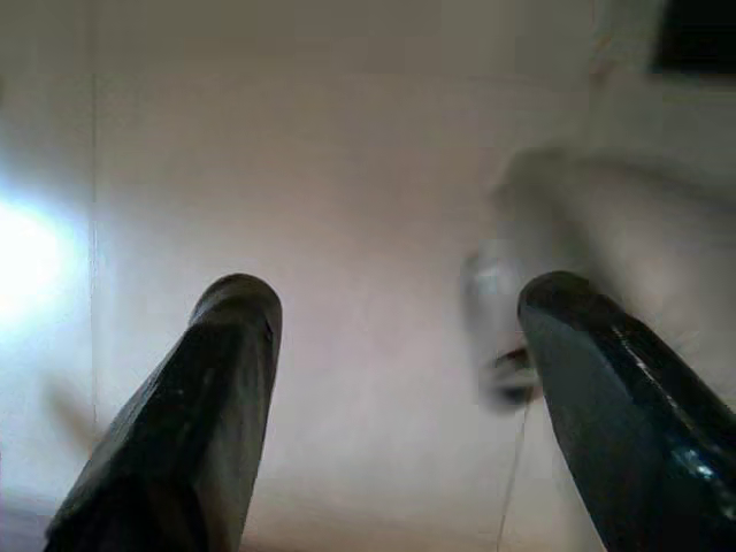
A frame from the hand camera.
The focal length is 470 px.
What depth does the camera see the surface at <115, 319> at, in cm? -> approx. 72 cm
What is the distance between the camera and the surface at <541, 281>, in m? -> approx. 0.10 m
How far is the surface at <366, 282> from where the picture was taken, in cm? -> approx. 65 cm
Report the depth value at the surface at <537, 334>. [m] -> approx. 0.10 m
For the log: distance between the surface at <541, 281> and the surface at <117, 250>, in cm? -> approx. 74 cm
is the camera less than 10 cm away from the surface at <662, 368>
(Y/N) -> Y
